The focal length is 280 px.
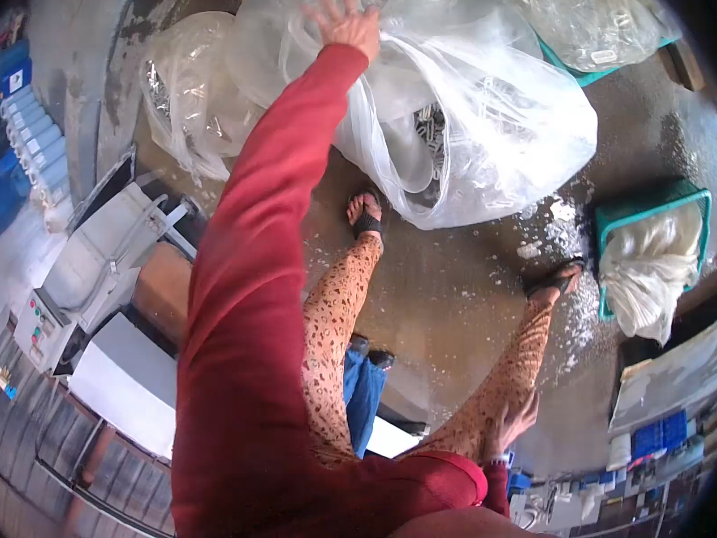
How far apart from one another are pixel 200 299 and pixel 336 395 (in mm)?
379

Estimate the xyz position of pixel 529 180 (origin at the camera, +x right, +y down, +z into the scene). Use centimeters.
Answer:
(37.4, -19.2, 49.1)

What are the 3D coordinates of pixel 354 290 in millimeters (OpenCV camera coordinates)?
(-9, 46, 579)

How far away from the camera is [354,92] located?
403mm

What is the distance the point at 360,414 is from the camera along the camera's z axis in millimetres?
1052

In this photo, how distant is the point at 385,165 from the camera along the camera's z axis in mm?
495

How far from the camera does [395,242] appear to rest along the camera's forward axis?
832 millimetres

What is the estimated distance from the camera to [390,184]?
51.1 cm

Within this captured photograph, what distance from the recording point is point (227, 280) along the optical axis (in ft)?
0.498

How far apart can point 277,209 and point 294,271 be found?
54 millimetres

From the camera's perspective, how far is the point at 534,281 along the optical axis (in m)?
0.740

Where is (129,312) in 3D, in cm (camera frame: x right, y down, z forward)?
(-110.3, 20.8, 98.0)

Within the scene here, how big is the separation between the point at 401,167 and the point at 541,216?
1.306ft

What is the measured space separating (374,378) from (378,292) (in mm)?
475

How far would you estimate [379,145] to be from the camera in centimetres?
46.8

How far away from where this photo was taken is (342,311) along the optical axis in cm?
50.8
